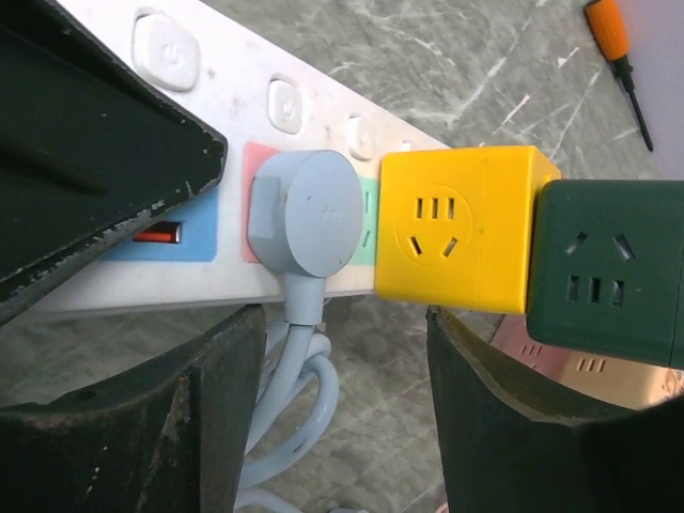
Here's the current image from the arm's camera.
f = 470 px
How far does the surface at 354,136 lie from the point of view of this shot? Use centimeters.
That's 16.8 cm.

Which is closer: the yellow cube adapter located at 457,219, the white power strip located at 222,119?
The white power strip, by the look of it.

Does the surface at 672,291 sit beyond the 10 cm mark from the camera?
yes

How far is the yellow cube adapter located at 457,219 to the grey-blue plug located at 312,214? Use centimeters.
approx 6.2 cm

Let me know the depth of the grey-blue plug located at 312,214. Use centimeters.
The depth is 13.1 cm.

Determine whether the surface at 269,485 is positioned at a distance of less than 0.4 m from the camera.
yes

